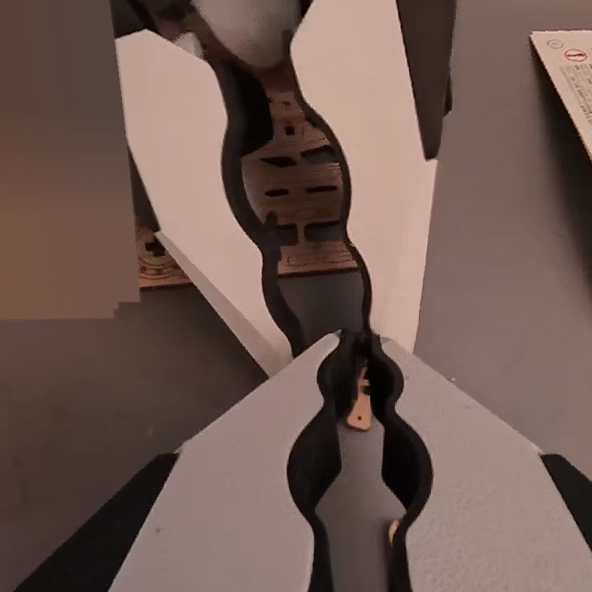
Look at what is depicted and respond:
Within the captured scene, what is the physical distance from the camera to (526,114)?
234mm

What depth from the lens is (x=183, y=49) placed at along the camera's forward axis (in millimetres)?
147

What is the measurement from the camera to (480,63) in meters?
0.25

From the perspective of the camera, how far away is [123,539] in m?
0.08

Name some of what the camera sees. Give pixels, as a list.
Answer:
- thin wooden strip (359, 398)

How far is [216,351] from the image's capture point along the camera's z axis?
189 millimetres
